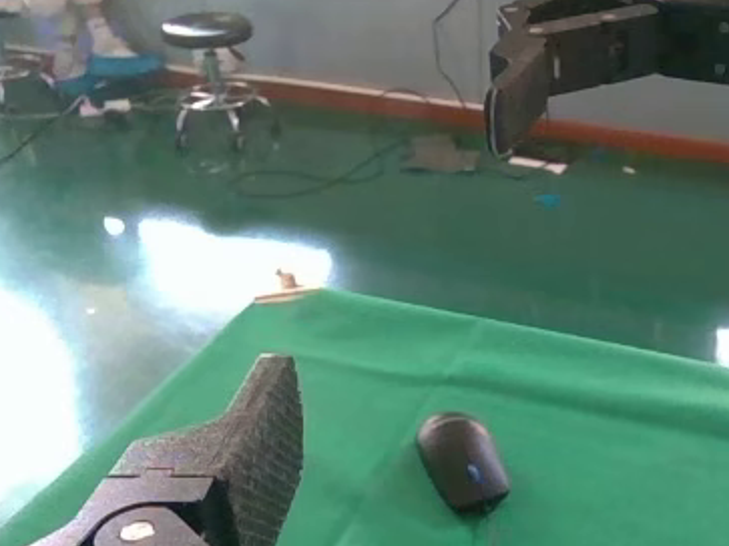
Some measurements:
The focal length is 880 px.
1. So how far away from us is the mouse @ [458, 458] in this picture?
Estimated at 67.5 centimeters.
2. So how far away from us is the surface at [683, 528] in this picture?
Estimated at 62.4 centimeters.
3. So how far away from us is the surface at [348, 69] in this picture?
Estimated at 255.5 centimeters.
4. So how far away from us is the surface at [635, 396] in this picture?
Estimated at 76.3 centimeters.
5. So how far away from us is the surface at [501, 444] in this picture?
Estimated at 72.5 centimeters.
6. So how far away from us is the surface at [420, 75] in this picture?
Estimated at 243.4 centimeters.
